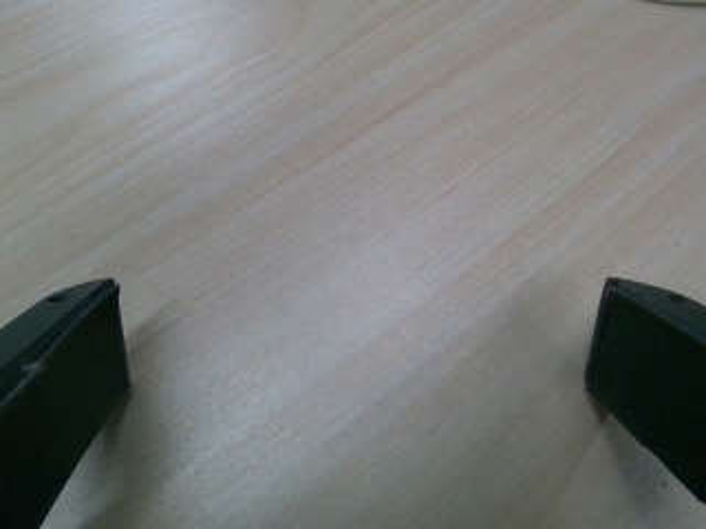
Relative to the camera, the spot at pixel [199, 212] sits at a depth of 4.6 inches.
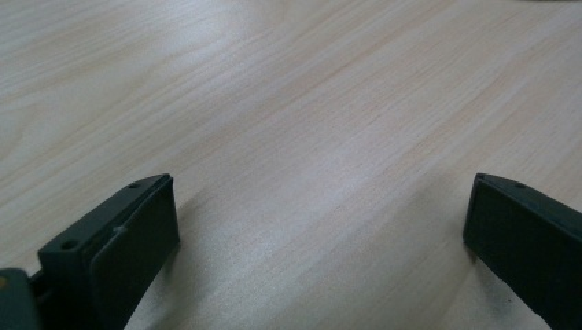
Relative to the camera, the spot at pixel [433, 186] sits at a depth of 4.3 inches.
